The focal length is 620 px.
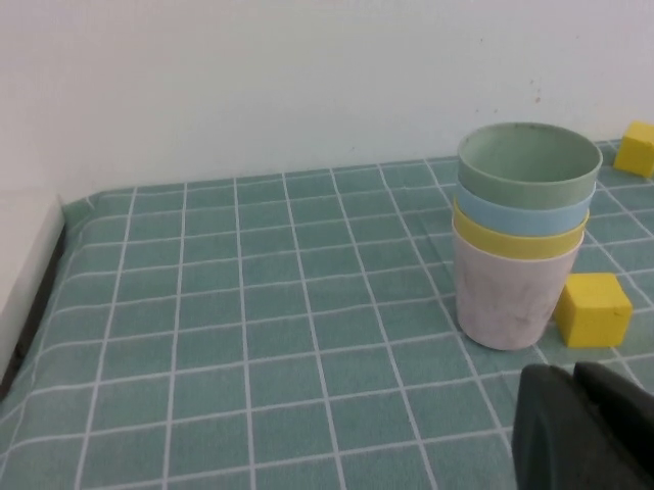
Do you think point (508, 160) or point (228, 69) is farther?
point (228, 69)

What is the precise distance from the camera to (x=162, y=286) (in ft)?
1.63

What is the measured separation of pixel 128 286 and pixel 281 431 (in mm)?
198

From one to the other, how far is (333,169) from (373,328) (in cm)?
25.1

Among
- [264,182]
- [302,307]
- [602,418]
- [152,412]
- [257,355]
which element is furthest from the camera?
[264,182]

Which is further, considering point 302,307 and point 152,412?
point 302,307

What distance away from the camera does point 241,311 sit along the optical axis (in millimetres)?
466

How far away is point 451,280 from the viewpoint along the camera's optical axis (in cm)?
48.8

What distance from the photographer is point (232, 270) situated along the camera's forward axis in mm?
511

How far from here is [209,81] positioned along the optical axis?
58.3 centimetres

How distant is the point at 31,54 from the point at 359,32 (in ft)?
0.95

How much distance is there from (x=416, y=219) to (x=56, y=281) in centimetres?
31.6

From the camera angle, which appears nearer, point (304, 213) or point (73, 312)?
point (73, 312)

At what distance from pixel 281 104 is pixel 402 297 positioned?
0.25m

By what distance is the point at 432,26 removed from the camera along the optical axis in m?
0.58

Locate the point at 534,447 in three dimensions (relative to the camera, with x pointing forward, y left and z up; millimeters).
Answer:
(102, -33, -32)

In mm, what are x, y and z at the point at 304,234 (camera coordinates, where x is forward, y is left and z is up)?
(552, 23, 17)

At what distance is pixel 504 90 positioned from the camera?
0.63 metres

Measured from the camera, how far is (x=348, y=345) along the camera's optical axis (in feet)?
1.42

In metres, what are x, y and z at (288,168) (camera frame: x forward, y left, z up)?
(0.650, 0.043, 0.088)

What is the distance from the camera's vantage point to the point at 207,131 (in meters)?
0.61

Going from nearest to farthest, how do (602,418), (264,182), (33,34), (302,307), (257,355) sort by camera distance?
(602,418)
(257,355)
(302,307)
(33,34)
(264,182)

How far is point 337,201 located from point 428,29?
0.595 feet
